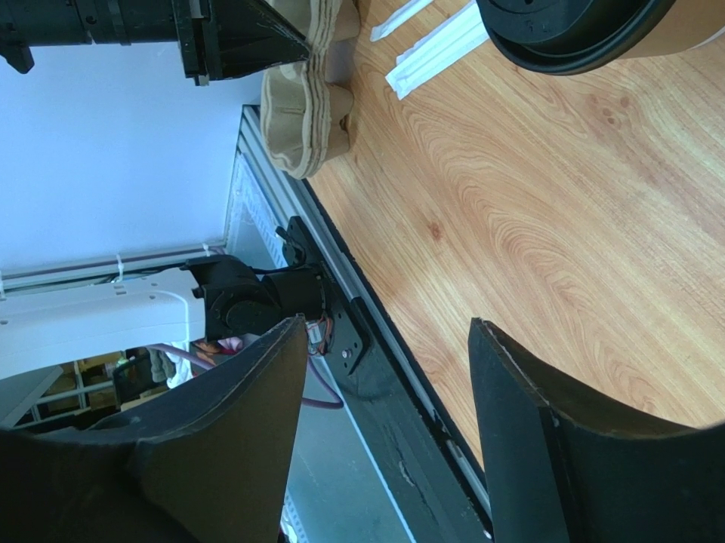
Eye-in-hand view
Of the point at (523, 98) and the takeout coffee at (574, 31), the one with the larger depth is the point at (523, 98).
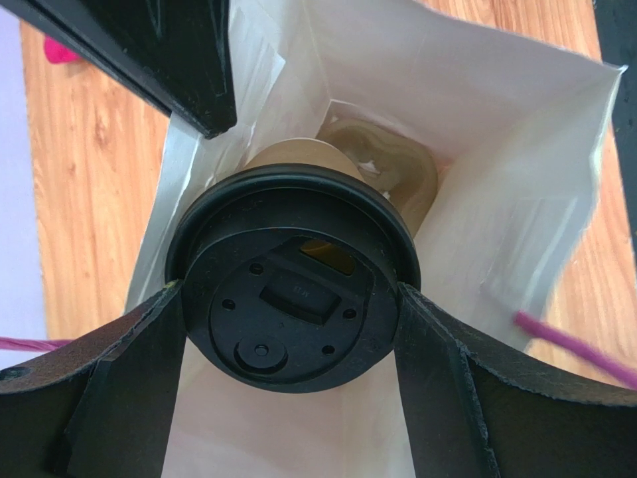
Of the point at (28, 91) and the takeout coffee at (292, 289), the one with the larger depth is the point at (28, 91).
